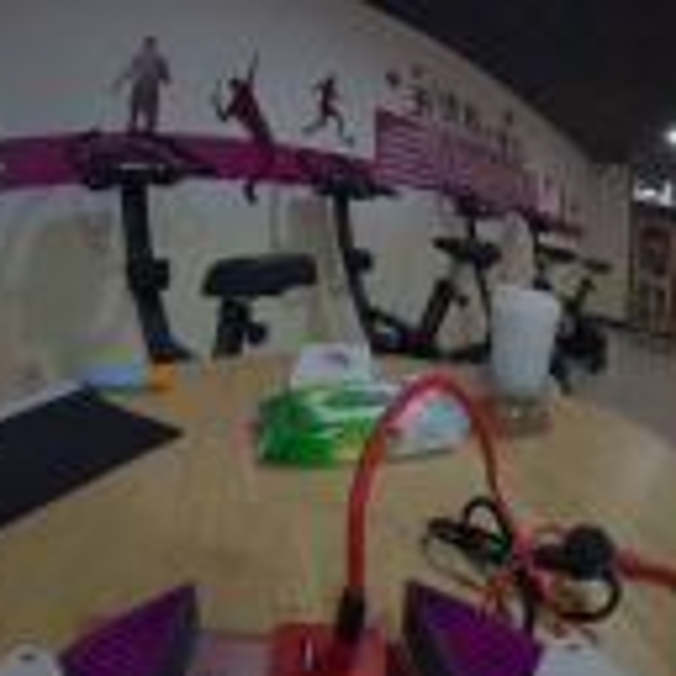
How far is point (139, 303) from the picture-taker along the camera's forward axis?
58.53 inches

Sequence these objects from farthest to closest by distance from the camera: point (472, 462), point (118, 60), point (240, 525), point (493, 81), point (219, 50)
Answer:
1. point (493, 81)
2. point (219, 50)
3. point (118, 60)
4. point (472, 462)
5. point (240, 525)

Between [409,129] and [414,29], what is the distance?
97.0 centimetres

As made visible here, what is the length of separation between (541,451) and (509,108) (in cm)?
471.2

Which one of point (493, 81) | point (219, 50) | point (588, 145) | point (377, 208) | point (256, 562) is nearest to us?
point (256, 562)

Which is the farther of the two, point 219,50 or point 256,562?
point 219,50

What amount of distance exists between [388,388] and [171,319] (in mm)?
1728

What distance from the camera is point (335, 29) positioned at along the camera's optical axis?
2.45 meters

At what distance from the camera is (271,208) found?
91.43 inches

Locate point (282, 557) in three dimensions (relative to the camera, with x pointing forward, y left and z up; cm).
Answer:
(27.7, 3.5, -14.3)

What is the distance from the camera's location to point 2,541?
9.85 inches

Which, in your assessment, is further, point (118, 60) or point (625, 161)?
point (625, 161)

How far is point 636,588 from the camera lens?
9.08 inches

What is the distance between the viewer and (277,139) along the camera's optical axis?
2284mm

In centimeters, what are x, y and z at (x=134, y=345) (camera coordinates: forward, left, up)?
(190.4, 89.1, -1.2)

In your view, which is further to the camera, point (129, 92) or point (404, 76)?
point (404, 76)

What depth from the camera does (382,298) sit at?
3004 millimetres

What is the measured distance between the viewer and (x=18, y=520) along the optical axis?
0.28 metres

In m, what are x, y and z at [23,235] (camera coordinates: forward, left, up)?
(1.490, 1.217, 0.467)

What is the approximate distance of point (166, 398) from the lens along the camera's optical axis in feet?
1.85

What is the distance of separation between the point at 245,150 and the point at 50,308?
1.20m

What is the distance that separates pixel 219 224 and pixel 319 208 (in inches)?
25.37

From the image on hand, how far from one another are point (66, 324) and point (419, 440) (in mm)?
1733
